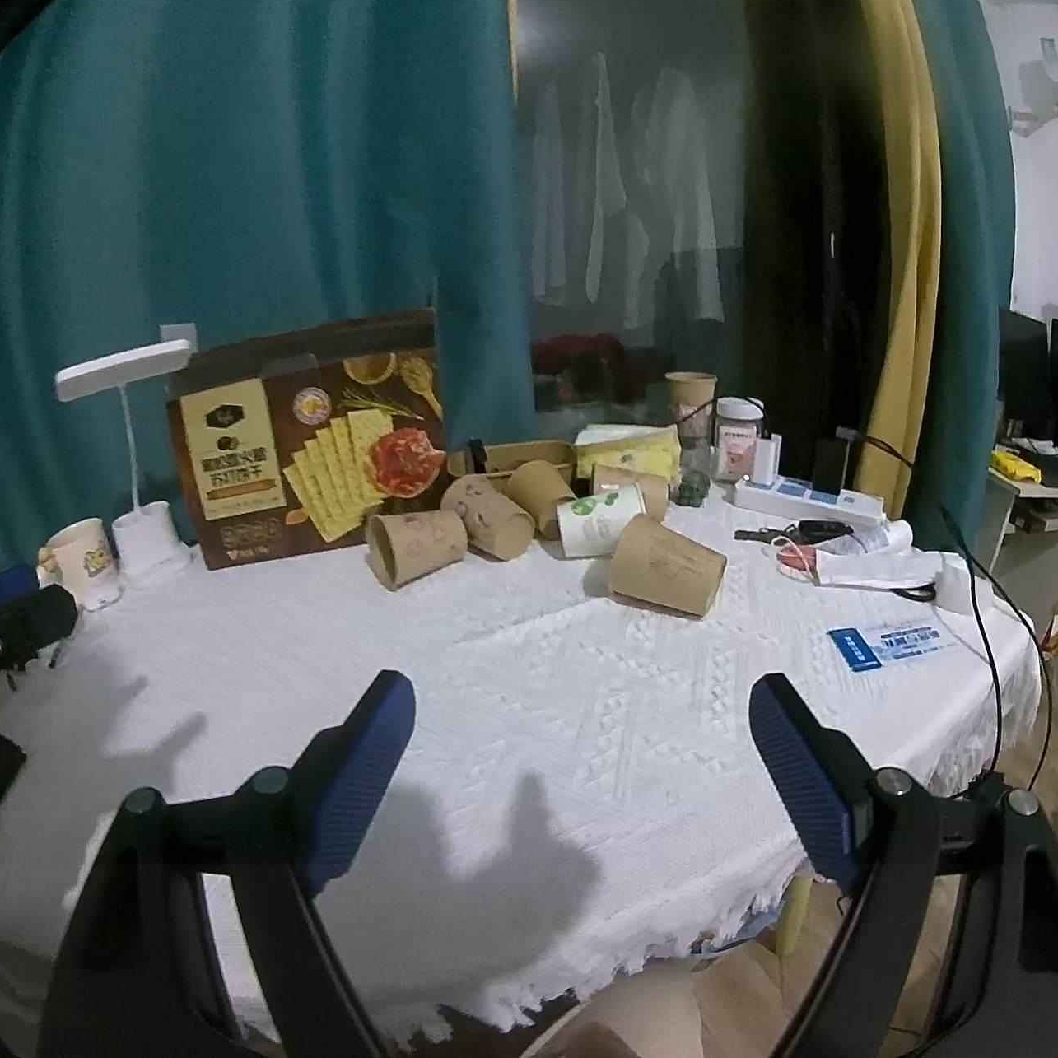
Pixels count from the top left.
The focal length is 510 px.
which one's actually smaller, the cracker box at column 304, row 435 or the plain brown paper cup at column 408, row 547? Answer: plain brown paper cup
What is the camera-frame offset (left/right, up/down, forward/back) of the plain brown paper cup at column 408, row 547 relative to the white desk lamp at column 148, row 542? Give it in centimeters. Count right and down and forward as positive. Answer: (40.6, 0.3, -2.4)
Along the camera's axes, how far is it from the cracker box at column 304, row 435 to the plain brown paper cup at column 408, row 547 in each of left/right, up/down and forward/back? Give it in centimeters. Use signs: + is right and down and forward. Answer: (14.6, 12.4, -3.6)
